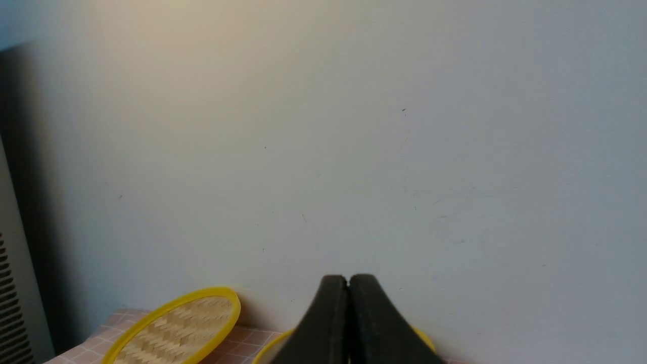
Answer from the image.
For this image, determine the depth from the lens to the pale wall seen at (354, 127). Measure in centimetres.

Looks like 52.9 centimetres.

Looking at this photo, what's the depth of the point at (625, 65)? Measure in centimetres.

Around 40.2 centimetres.

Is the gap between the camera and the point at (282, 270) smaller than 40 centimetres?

no

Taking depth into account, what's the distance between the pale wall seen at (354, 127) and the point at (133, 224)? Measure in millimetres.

About 425 millimetres, straight-line.

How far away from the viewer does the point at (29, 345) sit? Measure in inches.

Roughly 34.8 inches from the viewpoint.

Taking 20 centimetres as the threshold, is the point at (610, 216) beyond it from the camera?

yes

